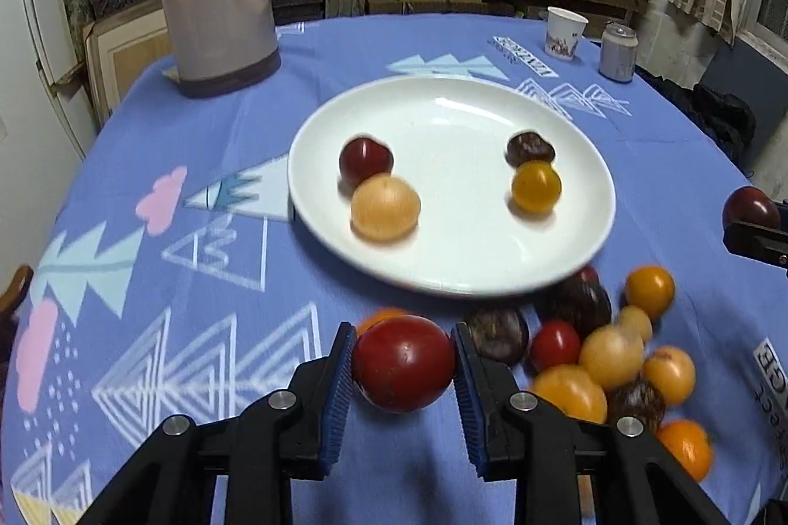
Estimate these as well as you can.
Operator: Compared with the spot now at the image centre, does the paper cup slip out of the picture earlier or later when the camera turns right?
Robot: later
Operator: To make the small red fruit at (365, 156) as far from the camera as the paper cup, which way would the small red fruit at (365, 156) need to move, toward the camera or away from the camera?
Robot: away from the camera
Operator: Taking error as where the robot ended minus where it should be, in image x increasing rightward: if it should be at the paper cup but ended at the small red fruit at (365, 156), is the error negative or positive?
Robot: negative
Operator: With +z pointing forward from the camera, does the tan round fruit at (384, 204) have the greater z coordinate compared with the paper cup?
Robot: no
